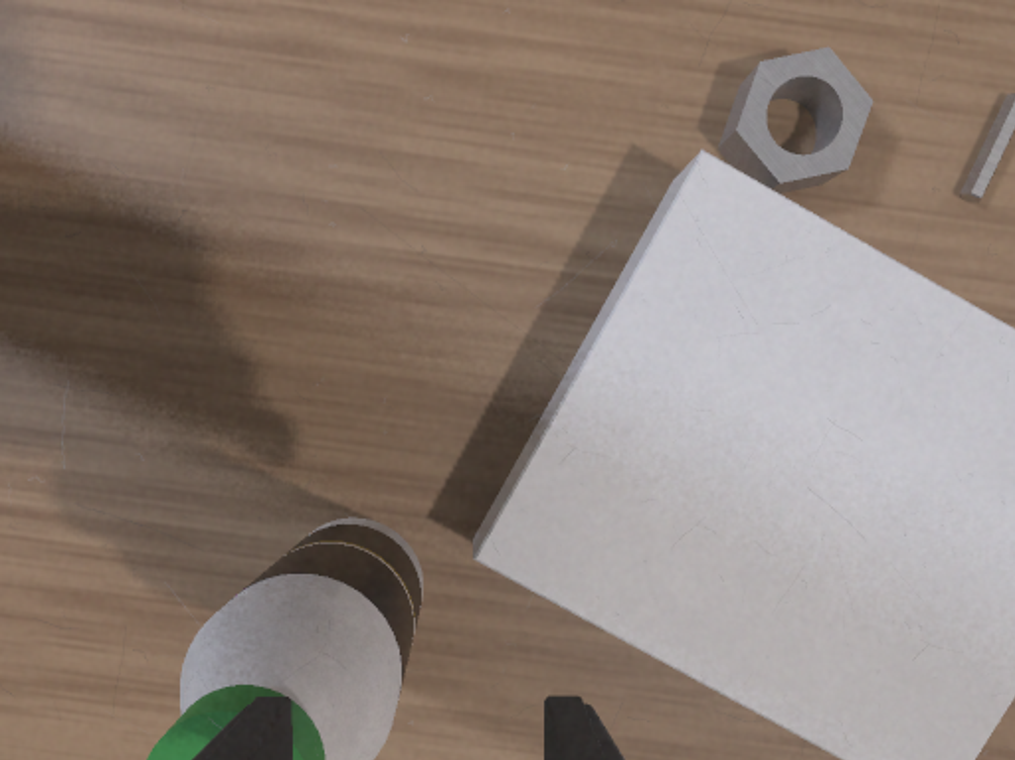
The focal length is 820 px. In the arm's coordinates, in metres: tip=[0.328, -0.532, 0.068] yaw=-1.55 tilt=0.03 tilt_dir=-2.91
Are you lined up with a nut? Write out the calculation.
Nut: at (824, 103)
Spot straight below the gripper: (447, 551)
Offset right in the picture ≈ 0.126 m
Offset up in the picture ≈ 0.152 m
Picture right, in the arm's axes = (cos(yaw), sin(yaw)) = (cos(-1.55), sin(-1.55)) = (0.021, -1.000)
Picture up, in the arm's axes = (-sin(yaw), cos(yaw)) = (1.000, 0.021)
Move = offset right * picture right + offset up * picture up = 0.126 * (0.021, -1.000) + 0.152 * (1.000, 0.021) = (0.155, -0.123) m
New position = tip + move = (0.328, -0.532) + (0.155, -0.123) = (0.483, -0.655) m
Length of the move = sqrt(0.155^2 + (-0.123)^2) = 0.198 m
Lined up (within 0.02 m)? 0.198 >= 0.02, so no
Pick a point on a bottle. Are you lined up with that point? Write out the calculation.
Bottle: at (311, 656)
Spot straight below the gripper: (447, 551)
Offset right in the picture ≈ -0.024 m
Offset up in the picture ≈ 0.002 m
Picture right, in the arm's axes = (cos(yaw), sin(yaw)) = (cos(-1.55), sin(-1.55)) = (0.021, -1.000)
Picture up, in the arm's axes = (-sin(yaw), cos(yaw)) = (1.000, 0.021)
Move = offset right * picture right + offset up * picture up = -0.024 * (0.021, -1.000) + 0.002 * (1.000, 0.021) = (0.001, 0.024) m
New position = tip + move = (0.328, -0.532) + (0.001, 0.024) = (0.329, -0.508) m
Length of the move = sqrt(0.001^2 + 0.024^2) = 0.024 m
Lined up (within 0.02 m)? 0.024 >= 0.02, so no
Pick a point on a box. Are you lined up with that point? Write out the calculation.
Box: at (810, 483)
Spot straight below the gripper: (447, 551)
Offset right in the picture ≈ 0.115 m
Offset up in the picture ≈ 0.029 m
Picture right, in the arm's axes = (cos(yaw), sin(yaw)) = (cos(-1.55), sin(-1.55)) = (0.021, -1.000)
Picture up, in the arm's axes = (-sin(yaw), cos(yaw)) = (1.000, 0.021)
Move = offset right * picture right + offset up * picture up = 0.115 * (0.021, -1.000) + 0.029 * (1.000, 0.021) = (0.031, -0.114) m
New position = tip + move = (0.328, -0.532) + (0.031, -0.114) = (0.359, -0.646) m
Length of the move = sqrt(0.031^2 + (-0.114)^2) = 0.118 m
Lined up (within 0.02 m)? 0.118 >= 0.02, so no
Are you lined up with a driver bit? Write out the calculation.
Driver bit: at (994, 147)
Spot straight below the gripper: (447, 551)
Offset right in the picture ≈ 0.186 m
Offset up in the picture ≈ 0.139 m
Picture right, in the arm's axes = (cos(yaw), sin(yaw)) = (cos(-1.55), sin(-1.55)) = (0.021, -1.000)
Picture up, in the arm's axes = (-sin(yaw), cos(yaw)) = (1.000, 0.021)
Move = offset right * picture right + offset up * picture up = 0.186 * (0.021, -1.000) + 0.139 * (1.000, 0.021) = (0.143, -0.183) m
New position = tip + move = (0.328, -0.532) + (0.143, -0.183) = (0.471, -0.715) m
Length of the move = sqrt(0.143^2 + (-0.183)^2) = 0.232 m
Lined up (within 0.02 m)? 0.232 >= 0.02, so no
